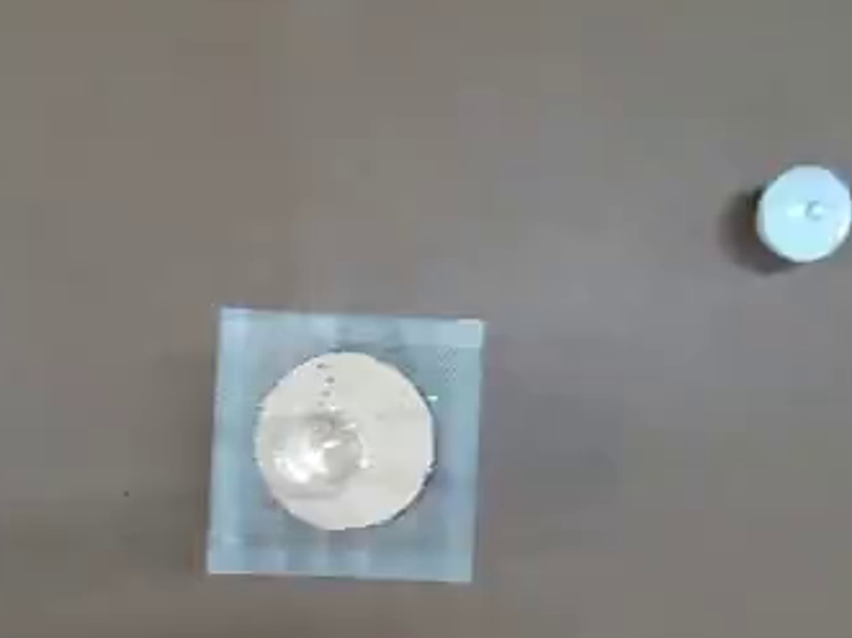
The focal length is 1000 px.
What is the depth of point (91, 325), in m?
0.594
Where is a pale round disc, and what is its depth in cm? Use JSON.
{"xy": [371, 495], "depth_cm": 46.6}
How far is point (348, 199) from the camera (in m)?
0.584
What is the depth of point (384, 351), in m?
0.468
